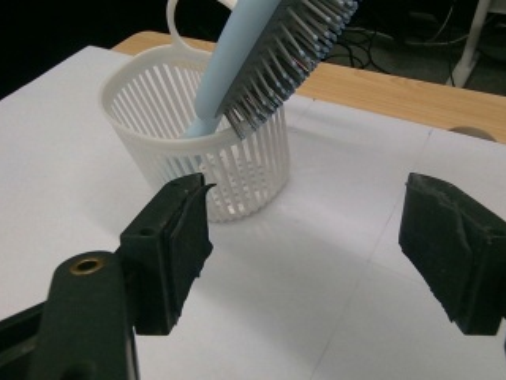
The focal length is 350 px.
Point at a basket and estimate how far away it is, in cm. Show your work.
Pixel: (149, 91)
Edge pixels: (131, 60), (269, 200)
Size in the image = √((269 − 131)² + (200 − 60)²) = 197 px
Real size ≈ 15.7 cm
Distance = focal length × real size / size in the image = 350 × 15.7 / 197 = 27.9 cm
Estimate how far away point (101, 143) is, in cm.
36.2
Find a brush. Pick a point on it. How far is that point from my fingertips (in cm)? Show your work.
Where the fingertips would meet: pixel (304, 209), depth ≈ 11.2 cm
Brush: pixel (279, 35), depth ≈ 14.3 cm
Ahead = object depth − fingertip depth = 14.3 − 11.2 = 3.1 cm
Right of the fingertips ≈ -0.8 cm
Down from the fingertips ≈ -7.1 cm
Total distance = √(ahead² + right² + down²) = √(3.1² + (-0.8)² + (-7.1)²) = 7.8 cm
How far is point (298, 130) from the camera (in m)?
0.331
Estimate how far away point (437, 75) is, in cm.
150.3
